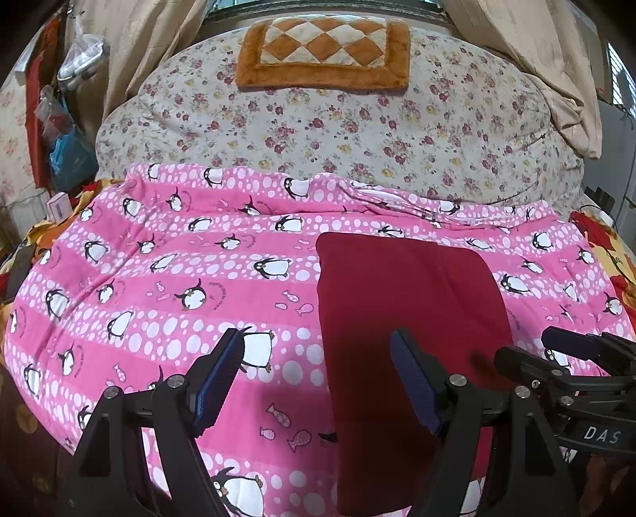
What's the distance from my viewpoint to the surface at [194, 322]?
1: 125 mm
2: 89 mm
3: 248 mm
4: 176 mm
3
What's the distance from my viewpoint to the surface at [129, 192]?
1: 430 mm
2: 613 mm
1
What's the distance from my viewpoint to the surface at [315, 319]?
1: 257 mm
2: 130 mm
1
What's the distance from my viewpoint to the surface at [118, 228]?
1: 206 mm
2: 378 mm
2
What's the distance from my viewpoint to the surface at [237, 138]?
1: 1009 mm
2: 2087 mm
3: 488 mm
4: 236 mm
3
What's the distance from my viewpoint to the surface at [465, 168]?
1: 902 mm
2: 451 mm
2
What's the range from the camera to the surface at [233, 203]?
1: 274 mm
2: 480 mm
2
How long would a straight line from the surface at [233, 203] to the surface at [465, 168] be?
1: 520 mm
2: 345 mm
1
